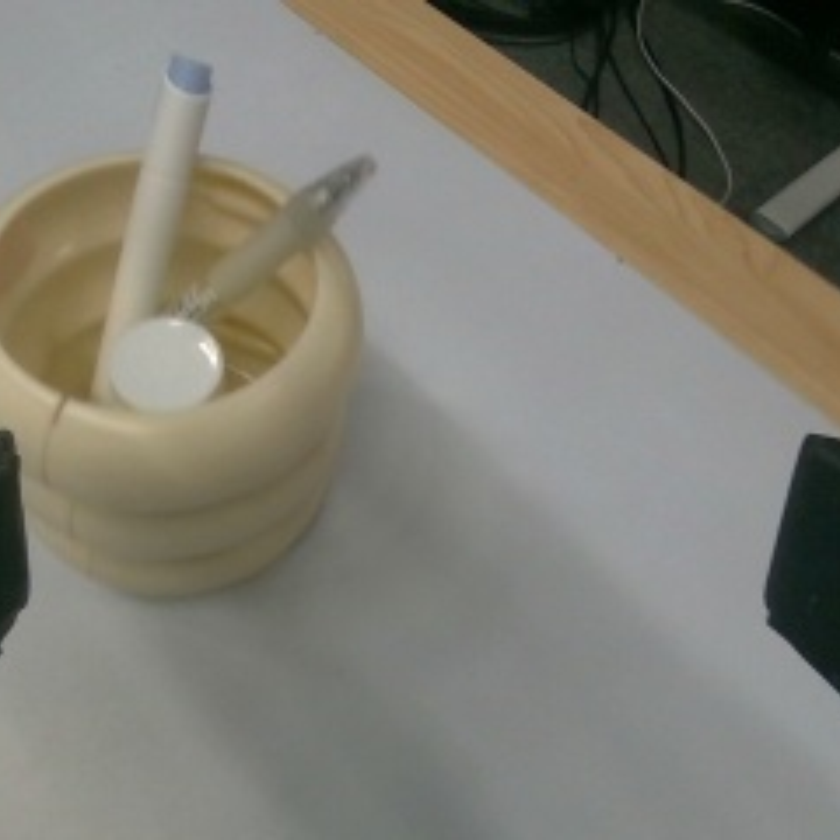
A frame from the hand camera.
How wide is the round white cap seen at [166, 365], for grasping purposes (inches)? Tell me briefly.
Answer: About 1.0 inches, judging by the image.
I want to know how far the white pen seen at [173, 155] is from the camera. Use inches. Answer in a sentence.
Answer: It's about 7.4 inches away.
